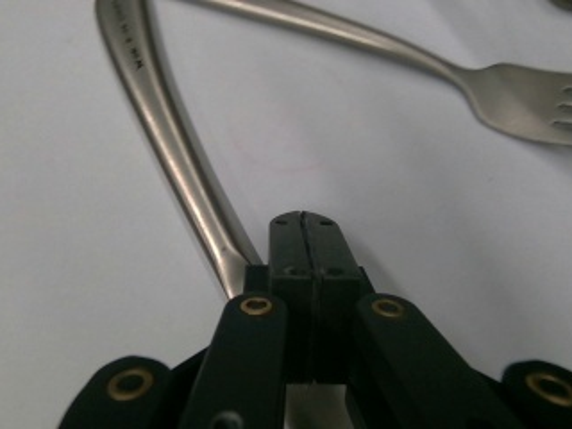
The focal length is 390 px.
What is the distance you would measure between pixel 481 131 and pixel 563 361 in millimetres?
65

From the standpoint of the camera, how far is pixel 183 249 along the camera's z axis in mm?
113

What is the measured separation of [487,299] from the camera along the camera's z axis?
10.7 centimetres

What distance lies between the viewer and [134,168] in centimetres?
11.9

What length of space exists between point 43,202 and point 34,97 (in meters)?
0.039

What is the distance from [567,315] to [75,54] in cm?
17.0

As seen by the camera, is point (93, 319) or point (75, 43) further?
point (75, 43)

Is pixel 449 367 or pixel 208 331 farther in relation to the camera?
pixel 208 331

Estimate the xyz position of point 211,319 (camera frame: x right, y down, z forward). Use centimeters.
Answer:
(-2.0, 2.9, 10.5)

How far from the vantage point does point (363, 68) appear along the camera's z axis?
0.407 ft

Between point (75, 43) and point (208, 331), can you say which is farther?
point (75, 43)

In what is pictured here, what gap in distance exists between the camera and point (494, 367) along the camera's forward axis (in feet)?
0.337

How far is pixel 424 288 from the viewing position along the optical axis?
0.354 feet

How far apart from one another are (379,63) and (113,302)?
10.9 centimetres

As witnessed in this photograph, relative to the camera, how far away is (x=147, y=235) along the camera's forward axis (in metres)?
0.114

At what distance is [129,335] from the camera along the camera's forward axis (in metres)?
0.107

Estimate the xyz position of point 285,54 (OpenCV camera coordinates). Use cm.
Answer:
(0.0, -5.2, 12.7)

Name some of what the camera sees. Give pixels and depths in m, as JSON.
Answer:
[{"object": "steel knife", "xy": [167, 134], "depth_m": 0.122}]
